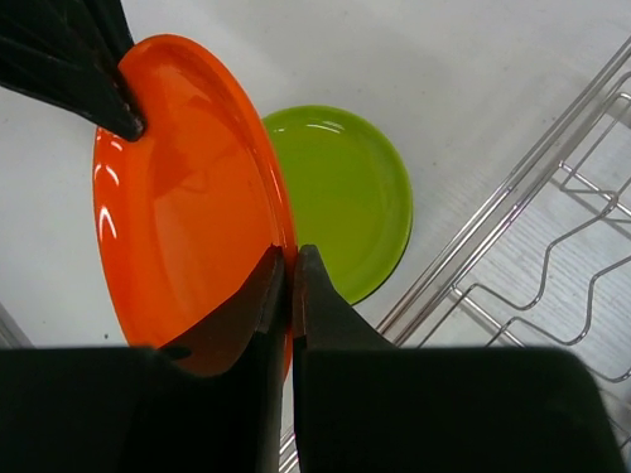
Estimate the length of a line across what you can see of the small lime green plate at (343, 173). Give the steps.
True size ≈ 13.5 cm
Edge pixels: (323, 106), (376, 287)
Apparent size = √((376 − 323)² + (287 − 106)²) = 189 px
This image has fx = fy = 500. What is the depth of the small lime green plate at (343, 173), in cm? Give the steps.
Depth = focal length × true size / apparent size = 500 × 13.5 / 189 = 35.7 cm
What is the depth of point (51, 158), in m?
0.449
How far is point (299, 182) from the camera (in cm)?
37.7
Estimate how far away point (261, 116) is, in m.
0.408
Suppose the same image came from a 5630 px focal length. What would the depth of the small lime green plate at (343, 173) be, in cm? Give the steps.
Depth = focal length × true size / apparent size = 5630 × 13.5 / 189 = 402.1 cm
